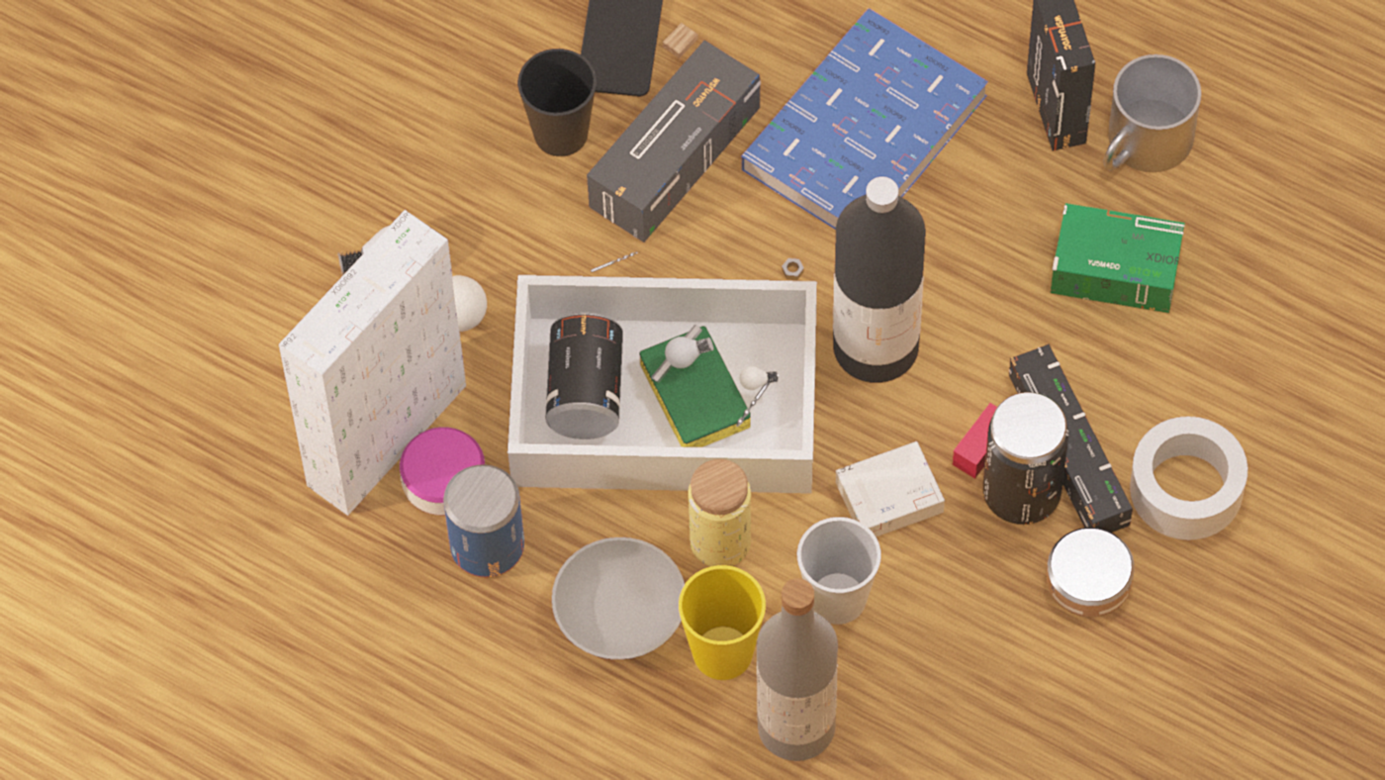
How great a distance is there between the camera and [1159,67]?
4.78 metres

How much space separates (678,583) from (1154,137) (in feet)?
2.25

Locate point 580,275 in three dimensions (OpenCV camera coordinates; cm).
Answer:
(-11.5, -11.7, 475.1)

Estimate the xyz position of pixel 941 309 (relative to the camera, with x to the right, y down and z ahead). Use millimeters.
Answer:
(254, -82, 4726)

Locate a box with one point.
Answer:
(1083, 446)

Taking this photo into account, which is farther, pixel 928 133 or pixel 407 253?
pixel 928 133

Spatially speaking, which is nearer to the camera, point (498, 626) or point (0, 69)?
point (498, 626)

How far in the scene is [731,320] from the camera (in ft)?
15.47

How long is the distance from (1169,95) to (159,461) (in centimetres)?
111.0

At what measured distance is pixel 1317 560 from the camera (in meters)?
4.59

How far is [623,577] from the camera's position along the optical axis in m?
4.59

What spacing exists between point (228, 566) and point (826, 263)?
0.69 meters

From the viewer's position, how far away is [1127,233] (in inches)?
185.23

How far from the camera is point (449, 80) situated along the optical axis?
191.44 inches

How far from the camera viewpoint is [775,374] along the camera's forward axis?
15.223 ft

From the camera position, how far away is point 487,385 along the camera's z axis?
4694 mm

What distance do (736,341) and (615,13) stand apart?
41.1cm

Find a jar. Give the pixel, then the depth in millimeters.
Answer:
(719,513), 4484 millimeters
